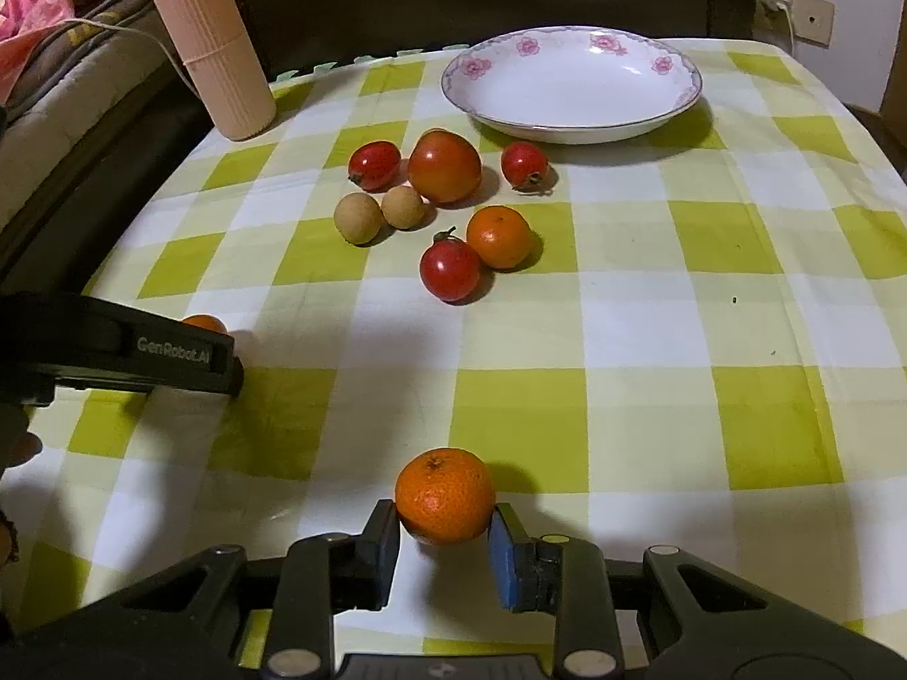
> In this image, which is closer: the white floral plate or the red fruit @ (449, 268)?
The red fruit
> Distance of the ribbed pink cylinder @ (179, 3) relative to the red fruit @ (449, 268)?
~0.313 m
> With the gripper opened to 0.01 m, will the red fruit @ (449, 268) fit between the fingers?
No
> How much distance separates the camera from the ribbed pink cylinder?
~0.253 m
